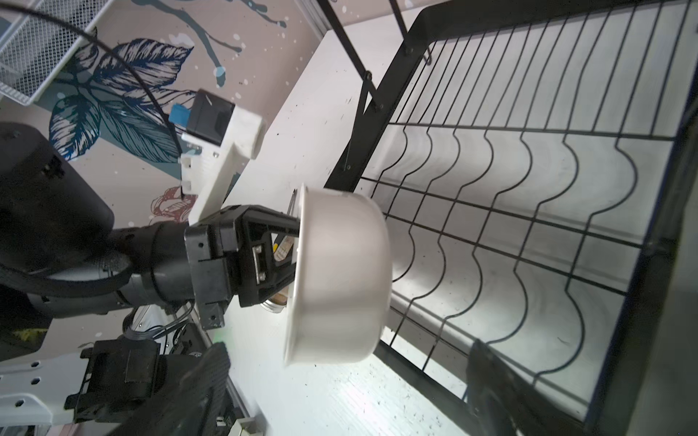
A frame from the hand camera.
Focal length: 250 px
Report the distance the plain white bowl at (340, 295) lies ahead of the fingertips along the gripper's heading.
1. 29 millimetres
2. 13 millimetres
1
